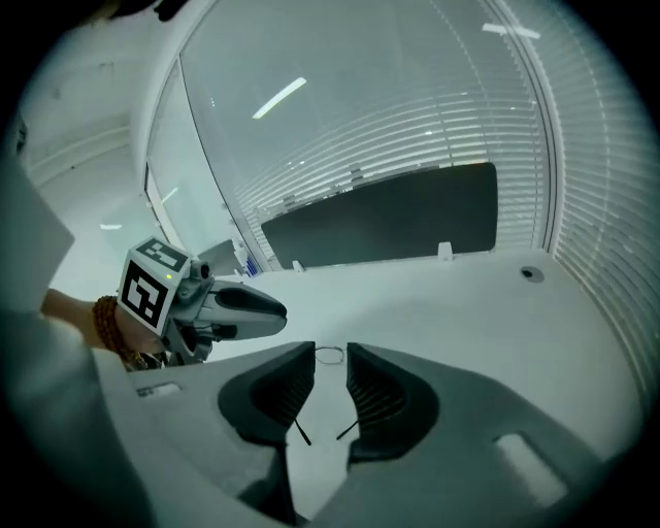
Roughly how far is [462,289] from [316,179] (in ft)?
1.641

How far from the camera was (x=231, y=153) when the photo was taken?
0.504 meters

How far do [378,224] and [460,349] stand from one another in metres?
0.349

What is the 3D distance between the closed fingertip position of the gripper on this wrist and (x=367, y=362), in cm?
4.0

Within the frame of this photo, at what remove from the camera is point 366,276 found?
18.24 inches

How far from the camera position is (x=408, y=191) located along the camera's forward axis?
0.344 m

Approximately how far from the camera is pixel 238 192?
60.1cm

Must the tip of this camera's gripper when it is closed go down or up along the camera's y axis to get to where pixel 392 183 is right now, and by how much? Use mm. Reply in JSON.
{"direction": "up", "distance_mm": 254}

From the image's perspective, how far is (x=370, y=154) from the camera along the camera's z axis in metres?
0.366

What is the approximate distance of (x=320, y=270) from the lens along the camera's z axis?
60.0 centimetres

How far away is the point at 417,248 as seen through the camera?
414 mm

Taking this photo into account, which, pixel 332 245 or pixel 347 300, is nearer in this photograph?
pixel 347 300

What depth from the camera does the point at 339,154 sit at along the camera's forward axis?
393 mm

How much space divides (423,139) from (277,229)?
1.827ft

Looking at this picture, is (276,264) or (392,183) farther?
(276,264)

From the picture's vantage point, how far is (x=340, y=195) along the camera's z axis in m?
0.422

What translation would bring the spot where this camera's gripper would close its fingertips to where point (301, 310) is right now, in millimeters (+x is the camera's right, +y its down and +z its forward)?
(-82, 86, 332)

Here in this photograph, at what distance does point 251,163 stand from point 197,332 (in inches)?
24.18

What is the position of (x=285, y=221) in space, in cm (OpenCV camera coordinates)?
(-17.3, -15.5, 55.0)

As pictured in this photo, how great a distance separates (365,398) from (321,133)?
55.2 cm

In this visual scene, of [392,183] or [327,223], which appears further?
[327,223]

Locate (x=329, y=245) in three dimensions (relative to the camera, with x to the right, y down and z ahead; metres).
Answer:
(-0.009, -0.060, 0.532)

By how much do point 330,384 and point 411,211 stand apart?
1.400 feet

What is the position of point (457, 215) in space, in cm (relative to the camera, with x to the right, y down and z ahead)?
(31.5, -12.2, 32.1)

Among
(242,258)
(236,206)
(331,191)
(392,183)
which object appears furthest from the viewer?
(242,258)

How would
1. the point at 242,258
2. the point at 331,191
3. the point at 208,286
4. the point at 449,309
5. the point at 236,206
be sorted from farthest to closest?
the point at 242,258 → the point at 236,206 → the point at 331,191 → the point at 449,309 → the point at 208,286

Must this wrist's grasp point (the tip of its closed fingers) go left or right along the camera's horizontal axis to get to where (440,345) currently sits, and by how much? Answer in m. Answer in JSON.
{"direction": "right", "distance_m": 0.192}
